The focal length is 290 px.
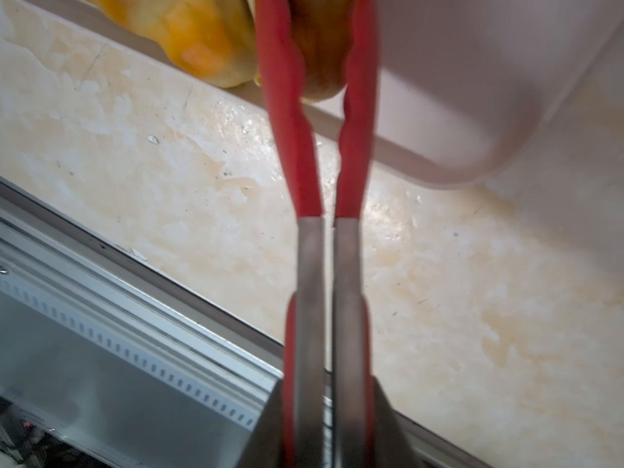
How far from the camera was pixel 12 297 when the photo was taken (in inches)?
13.27

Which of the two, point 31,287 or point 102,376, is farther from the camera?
point 102,376

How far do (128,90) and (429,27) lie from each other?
6.39 inches

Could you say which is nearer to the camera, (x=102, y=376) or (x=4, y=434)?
(x=102, y=376)

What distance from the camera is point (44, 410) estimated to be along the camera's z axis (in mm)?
527

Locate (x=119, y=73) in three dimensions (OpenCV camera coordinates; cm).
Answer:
(-10.7, -8.4, 16.8)

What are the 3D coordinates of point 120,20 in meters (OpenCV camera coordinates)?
(-0.076, -0.078, 0.119)

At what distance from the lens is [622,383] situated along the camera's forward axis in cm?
17.1

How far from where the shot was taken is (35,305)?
32.8 cm

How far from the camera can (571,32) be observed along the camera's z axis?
0.104m

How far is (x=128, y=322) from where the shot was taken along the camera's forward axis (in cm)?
29.9

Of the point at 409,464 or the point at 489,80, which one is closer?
the point at 409,464

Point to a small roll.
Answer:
[321,48]

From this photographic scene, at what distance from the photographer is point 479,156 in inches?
5.24

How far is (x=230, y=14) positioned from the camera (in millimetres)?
114

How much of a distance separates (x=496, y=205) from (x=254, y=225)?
0.140 m

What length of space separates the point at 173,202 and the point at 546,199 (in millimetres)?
219

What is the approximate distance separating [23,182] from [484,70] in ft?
1.059
